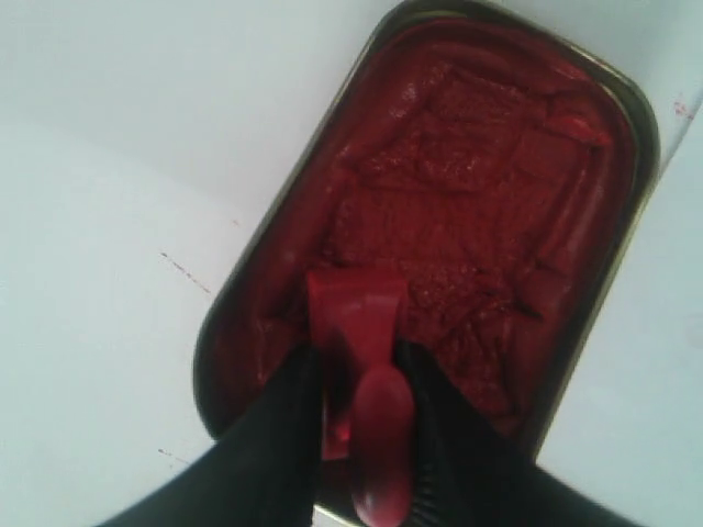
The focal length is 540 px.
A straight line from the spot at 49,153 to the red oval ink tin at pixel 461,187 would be 5 inches long.
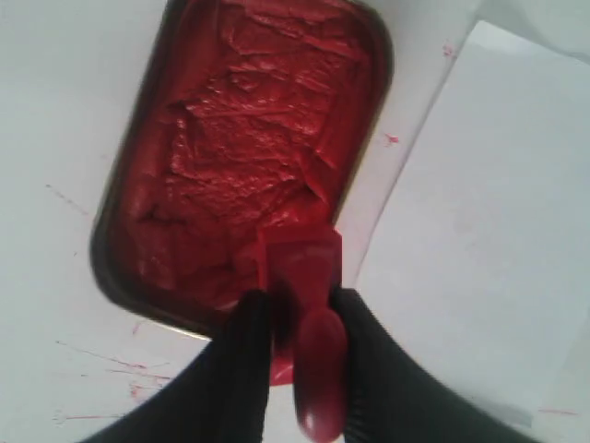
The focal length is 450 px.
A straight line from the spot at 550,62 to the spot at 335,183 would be 4 inches long.
